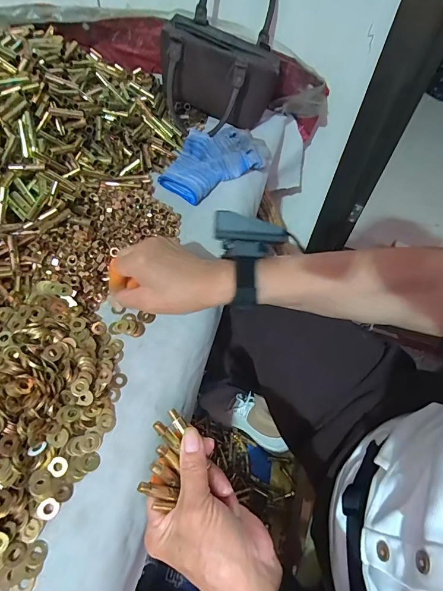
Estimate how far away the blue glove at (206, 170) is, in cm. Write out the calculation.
Edge pixels: (160, 185), (252, 135)
Actual size ≈ 16.0 cm
Size in pixels = √((252 - 160)² + (185 - 135)²) = 105 px
Focal length ≈ 340 px
Depth = focal length · actual size / size in pixels = 340 · 16.0 / 105 = 51.8 cm
